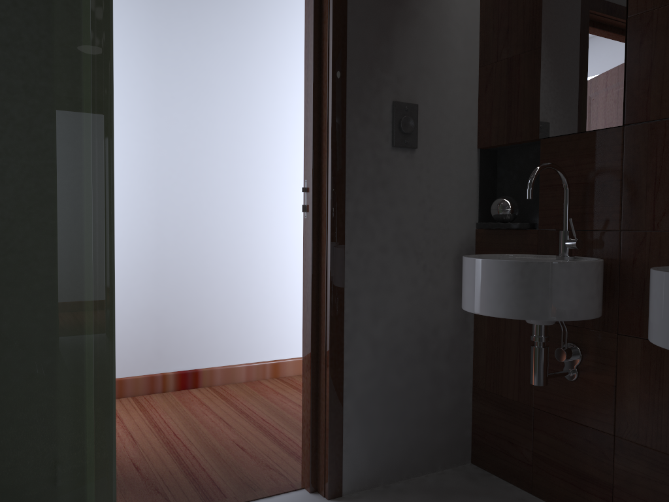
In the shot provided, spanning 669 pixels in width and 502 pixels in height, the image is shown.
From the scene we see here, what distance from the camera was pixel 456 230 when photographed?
7.44ft

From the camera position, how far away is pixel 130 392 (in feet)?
10.5

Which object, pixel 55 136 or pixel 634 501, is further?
pixel 634 501

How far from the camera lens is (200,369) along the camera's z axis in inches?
134

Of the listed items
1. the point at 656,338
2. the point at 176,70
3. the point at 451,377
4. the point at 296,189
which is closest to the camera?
the point at 656,338

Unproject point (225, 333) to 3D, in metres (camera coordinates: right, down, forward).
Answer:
(-0.66, 0.49, 3.47)

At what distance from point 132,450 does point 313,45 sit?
5.89 feet

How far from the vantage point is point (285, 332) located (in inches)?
145

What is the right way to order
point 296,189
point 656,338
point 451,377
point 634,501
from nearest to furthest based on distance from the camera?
point 656,338 → point 634,501 → point 451,377 → point 296,189

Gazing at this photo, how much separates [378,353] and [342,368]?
159mm

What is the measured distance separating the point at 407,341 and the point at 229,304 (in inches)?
62.7

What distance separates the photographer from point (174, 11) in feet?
10.7

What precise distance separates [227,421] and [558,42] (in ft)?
7.14

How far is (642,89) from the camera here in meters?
1.70

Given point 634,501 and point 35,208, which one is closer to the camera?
point 35,208

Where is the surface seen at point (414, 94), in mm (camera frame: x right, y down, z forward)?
(296, -578, 2140)

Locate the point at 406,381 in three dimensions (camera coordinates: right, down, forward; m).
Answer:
(0.27, 0.49, 2.18)

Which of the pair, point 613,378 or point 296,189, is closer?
point 613,378

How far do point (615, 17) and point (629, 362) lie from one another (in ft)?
3.44

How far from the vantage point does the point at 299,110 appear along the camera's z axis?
12.0 feet

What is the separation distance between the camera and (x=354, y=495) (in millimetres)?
2071

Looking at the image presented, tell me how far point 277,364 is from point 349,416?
5.32 feet

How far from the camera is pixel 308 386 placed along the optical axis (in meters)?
2.08
